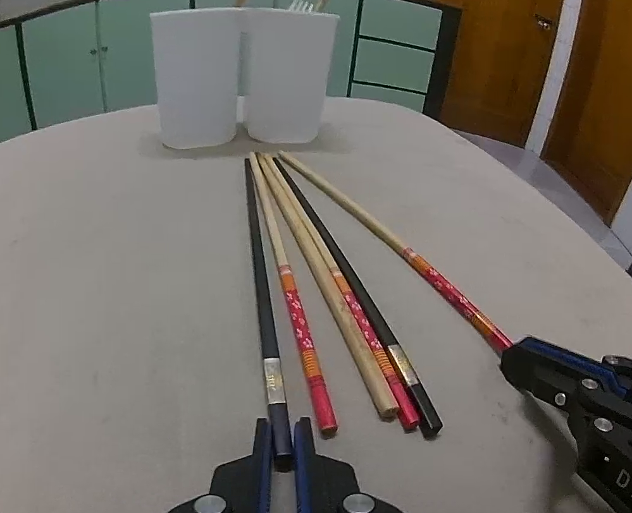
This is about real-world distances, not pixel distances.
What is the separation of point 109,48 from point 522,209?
74.93 inches

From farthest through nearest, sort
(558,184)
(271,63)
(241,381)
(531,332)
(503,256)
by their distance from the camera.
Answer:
(558,184) → (271,63) → (503,256) → (531,332) → (241,381)

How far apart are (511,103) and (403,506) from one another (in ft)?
9.131

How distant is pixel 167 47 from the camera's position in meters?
0.252

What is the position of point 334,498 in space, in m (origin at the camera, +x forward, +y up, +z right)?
(0.073, -0.052, 0.005)

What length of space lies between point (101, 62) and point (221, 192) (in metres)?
1.842

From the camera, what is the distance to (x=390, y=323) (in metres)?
0.173

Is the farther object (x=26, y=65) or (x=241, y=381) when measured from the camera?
(x=26, y=65)

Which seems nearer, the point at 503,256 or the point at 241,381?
the point at 241,381

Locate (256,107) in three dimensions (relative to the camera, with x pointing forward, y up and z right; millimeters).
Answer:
(316, 131, -48)

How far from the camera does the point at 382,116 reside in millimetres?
449

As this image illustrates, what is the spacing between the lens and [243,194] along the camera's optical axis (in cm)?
25.0

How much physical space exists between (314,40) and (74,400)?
0.295 m

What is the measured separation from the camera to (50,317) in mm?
148

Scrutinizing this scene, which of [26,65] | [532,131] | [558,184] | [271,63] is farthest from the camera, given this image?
[532,131]

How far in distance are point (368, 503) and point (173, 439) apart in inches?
3.02

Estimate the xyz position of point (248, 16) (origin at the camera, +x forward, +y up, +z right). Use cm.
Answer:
(25.4, 18.7, -4.5)

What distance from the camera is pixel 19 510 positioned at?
3.10 inches

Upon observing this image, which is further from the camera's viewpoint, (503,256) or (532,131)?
(532,131)

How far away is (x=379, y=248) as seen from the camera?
0.719 ft

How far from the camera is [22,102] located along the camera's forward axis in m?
1.488

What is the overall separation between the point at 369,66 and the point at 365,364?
179.3 centimetres

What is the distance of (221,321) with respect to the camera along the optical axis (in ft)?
0.526
